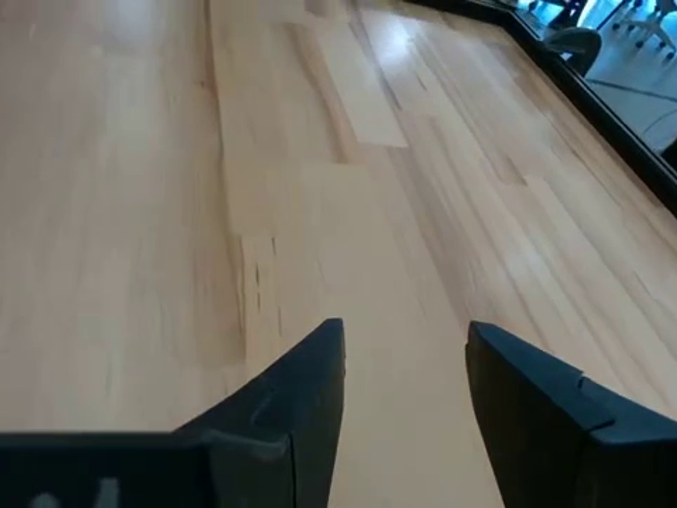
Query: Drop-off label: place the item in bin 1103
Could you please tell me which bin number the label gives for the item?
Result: Bin 1103
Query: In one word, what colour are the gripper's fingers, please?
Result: Black
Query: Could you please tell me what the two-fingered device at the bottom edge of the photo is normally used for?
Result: It is normally used for gripping and picking up objects.
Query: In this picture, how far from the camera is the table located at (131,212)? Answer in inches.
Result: 9 inches.
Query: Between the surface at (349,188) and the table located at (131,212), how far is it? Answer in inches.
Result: 5 inches.
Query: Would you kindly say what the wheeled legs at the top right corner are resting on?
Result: The floor
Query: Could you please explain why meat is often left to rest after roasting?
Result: Resting lets the juices settle back through the meat so that it stays moist when cut.
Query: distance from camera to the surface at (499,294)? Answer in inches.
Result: 10 inches.
